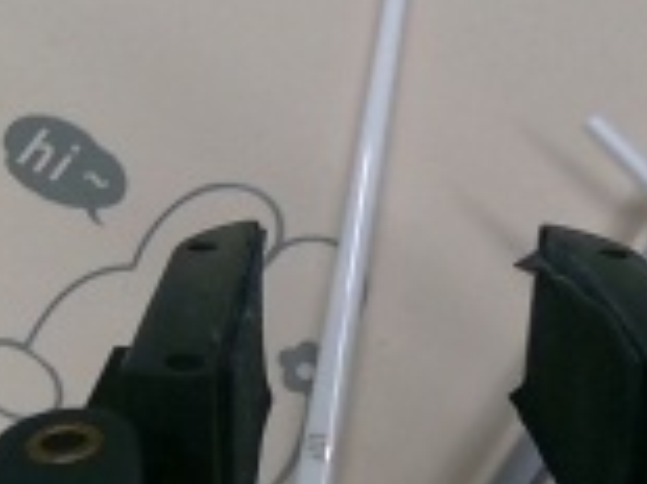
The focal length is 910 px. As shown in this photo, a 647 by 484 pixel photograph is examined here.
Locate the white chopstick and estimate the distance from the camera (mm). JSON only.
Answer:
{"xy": [365, 185], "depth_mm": 201}

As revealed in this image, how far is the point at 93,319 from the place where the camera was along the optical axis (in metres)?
0.19

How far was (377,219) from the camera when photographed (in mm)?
200

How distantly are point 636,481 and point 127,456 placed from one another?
0.04 metres

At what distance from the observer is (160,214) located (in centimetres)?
19.9

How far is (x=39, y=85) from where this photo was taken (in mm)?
213

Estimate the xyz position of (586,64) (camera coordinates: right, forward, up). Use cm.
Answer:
(6.4, 22.2, 4.3)

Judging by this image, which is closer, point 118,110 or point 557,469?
point 557,469

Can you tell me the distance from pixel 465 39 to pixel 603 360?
15.2cm

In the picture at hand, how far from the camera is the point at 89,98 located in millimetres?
212

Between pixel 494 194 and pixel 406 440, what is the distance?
0.06 m

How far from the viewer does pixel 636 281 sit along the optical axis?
91 millimetres

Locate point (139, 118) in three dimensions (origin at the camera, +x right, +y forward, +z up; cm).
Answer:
(-4.2, 21.0, 2.8)

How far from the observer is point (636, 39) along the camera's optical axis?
22.6 cm

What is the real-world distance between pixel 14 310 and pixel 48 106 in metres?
0.05

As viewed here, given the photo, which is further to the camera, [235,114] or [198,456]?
[235,114]

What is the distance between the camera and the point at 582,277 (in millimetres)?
93

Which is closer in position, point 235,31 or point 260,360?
point 260,360
